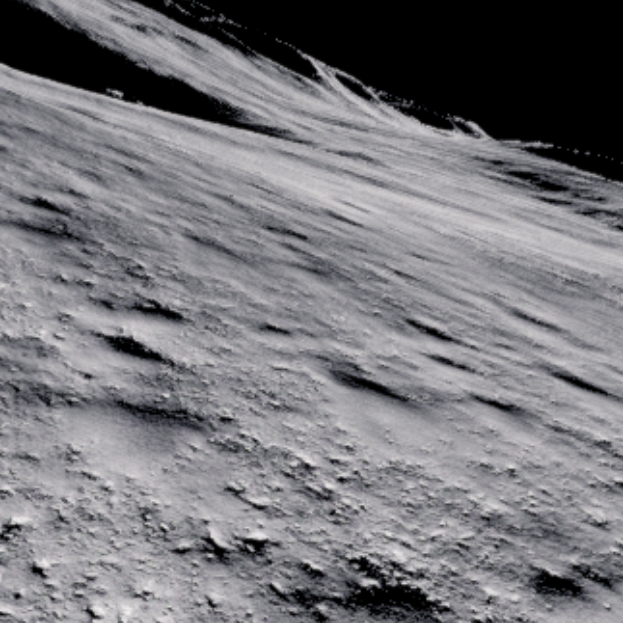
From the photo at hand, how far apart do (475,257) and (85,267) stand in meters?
11.7

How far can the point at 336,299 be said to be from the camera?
29.6 feet

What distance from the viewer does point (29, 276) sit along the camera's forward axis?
6.34 m

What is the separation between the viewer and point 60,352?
508 cm

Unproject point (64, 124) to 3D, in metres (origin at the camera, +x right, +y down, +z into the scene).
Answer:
(-5.70, -4.22, 14.85)

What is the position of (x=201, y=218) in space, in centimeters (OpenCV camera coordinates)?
(-188, -153, 1083)

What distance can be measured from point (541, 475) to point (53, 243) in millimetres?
5944

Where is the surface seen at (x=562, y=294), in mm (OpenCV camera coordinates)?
(6237, -362, 15518)

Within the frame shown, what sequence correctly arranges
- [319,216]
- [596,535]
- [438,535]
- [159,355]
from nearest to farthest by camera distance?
1. [438,535]
2. [596,535]
3. [159,355]
4. [319,216]

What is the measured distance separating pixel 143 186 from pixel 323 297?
15.6 feet

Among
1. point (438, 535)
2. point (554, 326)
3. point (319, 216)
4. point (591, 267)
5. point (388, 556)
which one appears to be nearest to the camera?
point (388, 556)

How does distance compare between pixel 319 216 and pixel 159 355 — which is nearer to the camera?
pixel 159 355

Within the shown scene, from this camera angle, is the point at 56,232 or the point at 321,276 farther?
the point at 321,276

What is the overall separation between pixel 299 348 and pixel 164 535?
143 inches

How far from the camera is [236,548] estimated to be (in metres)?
3.43

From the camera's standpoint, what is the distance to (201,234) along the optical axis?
32.5 feet

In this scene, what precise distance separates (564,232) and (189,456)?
77.4 meters

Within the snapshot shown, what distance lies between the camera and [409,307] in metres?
9.87

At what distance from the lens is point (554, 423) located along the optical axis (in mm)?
6941

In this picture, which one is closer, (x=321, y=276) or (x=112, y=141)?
(x=321, y=276)

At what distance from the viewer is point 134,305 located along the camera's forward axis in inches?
256

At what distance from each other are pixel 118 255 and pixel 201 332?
2.07m

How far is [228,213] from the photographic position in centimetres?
1193
